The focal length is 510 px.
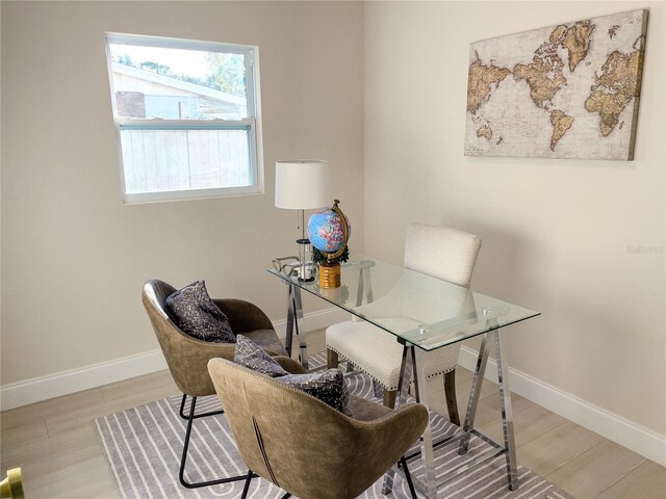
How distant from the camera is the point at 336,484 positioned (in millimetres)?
1476

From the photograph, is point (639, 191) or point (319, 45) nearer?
point (639, 191)

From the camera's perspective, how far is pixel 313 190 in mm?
2656

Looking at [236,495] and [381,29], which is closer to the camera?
[236,495]

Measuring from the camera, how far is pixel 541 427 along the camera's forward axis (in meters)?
2.65

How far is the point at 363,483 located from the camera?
1546mm

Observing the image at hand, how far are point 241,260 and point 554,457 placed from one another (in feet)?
7.24

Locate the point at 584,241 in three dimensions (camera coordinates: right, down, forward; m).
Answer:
(1.26, -0.04, 2.53)

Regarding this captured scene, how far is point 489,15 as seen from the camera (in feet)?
9.14

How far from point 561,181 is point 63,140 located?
8.76ft

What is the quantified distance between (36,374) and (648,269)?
3.29 m

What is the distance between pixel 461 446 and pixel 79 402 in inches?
85.1

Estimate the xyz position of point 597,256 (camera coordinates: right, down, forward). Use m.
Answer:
(1.30, 0.03, 2.48)

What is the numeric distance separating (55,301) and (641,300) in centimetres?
309

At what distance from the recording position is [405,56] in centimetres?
340

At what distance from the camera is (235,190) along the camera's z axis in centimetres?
344

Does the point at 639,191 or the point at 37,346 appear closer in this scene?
the point at 639,191

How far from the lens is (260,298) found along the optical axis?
3654 mm

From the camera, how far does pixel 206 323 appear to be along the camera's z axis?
2.22 metres

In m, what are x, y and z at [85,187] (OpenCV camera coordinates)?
(-1.41, -0.35, 2.89)

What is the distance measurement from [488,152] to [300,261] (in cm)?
124

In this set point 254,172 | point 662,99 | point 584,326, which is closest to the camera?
point 662,99

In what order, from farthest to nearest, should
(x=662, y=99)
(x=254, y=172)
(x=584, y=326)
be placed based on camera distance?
(x=254, y=172)
(x=584, y=326)
(x=662, y=99)
